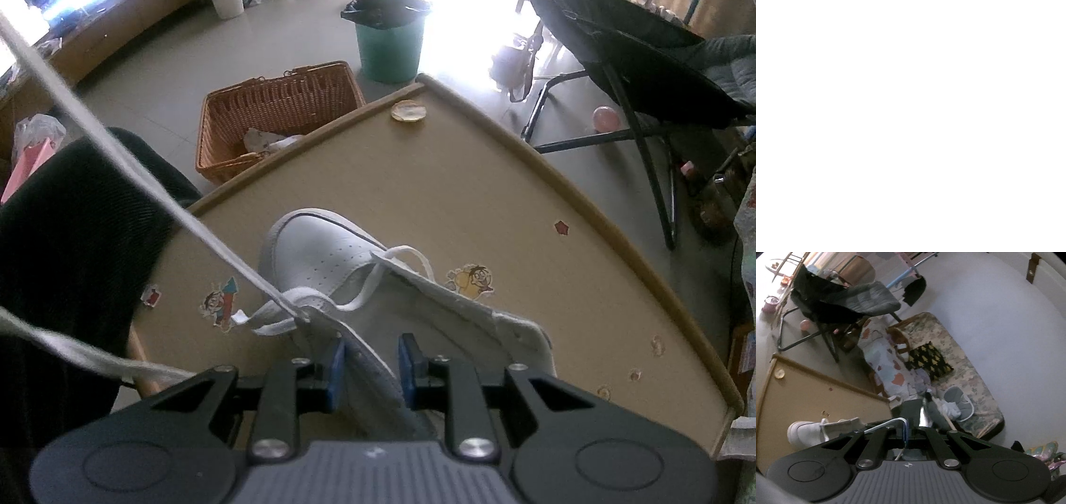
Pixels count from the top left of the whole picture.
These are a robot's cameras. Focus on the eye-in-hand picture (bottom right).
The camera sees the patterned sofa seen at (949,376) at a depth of 1.40 m.
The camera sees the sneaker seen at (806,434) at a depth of 0.22 m.
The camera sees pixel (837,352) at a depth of 1.23 m.
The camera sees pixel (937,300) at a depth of 1.71 m.
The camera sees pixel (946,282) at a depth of 1.66 m.
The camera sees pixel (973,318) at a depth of 1.50 m.
